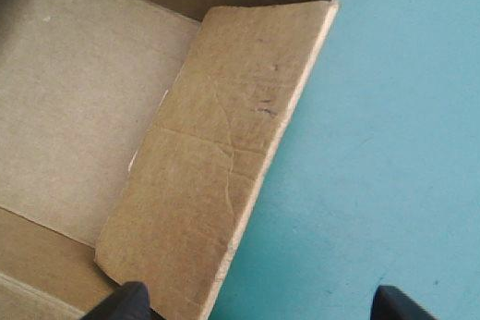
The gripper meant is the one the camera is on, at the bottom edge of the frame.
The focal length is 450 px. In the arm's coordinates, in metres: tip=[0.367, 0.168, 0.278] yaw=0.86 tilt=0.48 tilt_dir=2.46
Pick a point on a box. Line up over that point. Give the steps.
Box: at (125, 119)
Going straight down, the gripper lands at: (258, 274)
Error right in the image ~ -0.094 m
Error up in the image ~ 0.103 m
Image right, in the arm's axes = (cos(yaw), sin(yaw)) = (cos(0.86), sin(0.86)) = (0.652, 0.758)
Image up, in the arm's axes = (-sin(yaw), cos(yaw)) = (-0.758, 0.652)
Move = error right * image right + error up * image up = -0.094 * (0.652, 0.758) + 0.103 * (-0.758, 0.652) = (-0.139, -0.004) m
Target = tip + move = (0.367, 0.168) + (-0.139, -0.004) = (0.228, 0.164) m
Distance to move = sqrt((-0.139)**2 + (-0.004)**2) = 0.139 m
Lined up already (within 0.02 m)? 0.139 >= 0.02, so no
